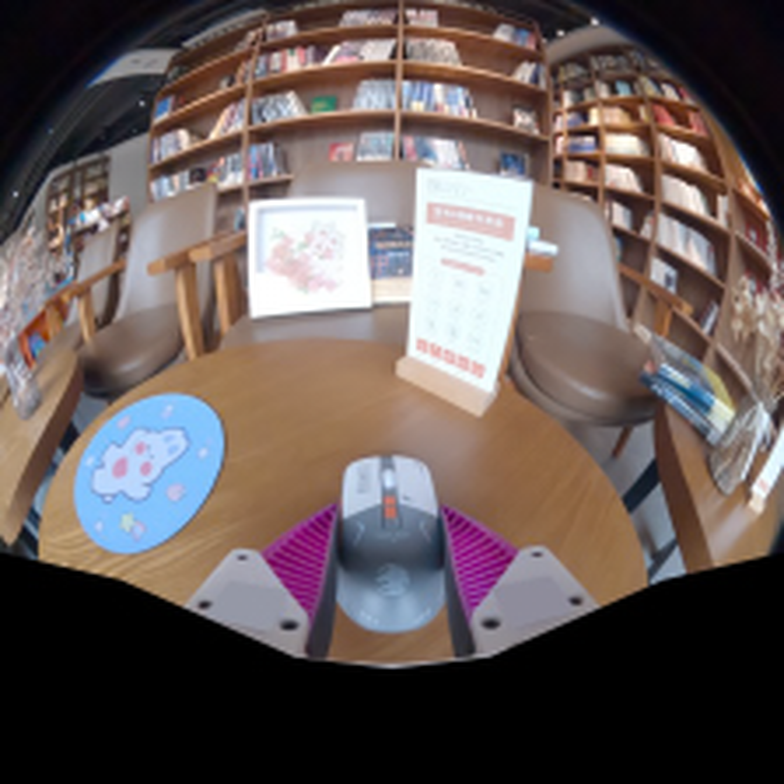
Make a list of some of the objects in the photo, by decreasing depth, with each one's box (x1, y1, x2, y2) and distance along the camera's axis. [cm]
- book: [329, 144, 357, 161]; 141.3 cm
- book: [500, 150, 528, 178]; 131.4 cm
- brown leather chair: [220, 161, 420, 350]; 73.9 cm
- book: [368, 224, 413, 301]; 73.1 cm
- white framed picture: [248, 200, 371, 318]; 64.8 cm
- brown leather chair: [508, 189, 690, 455]; 59.9 cm
- wooden sign holder: [396, 284, 522, 416]; 31.6 cm
- white menu sign: [406, 168, 532, 392]; 22.5 cm

